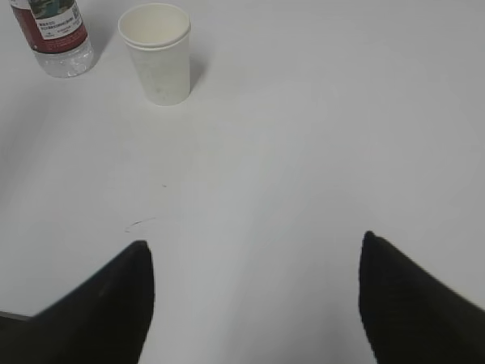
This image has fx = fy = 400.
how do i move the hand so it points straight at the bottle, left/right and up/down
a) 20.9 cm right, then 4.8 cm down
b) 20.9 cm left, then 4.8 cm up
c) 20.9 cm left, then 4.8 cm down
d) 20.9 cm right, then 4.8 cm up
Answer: b)
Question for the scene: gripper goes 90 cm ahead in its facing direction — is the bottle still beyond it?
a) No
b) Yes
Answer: a)
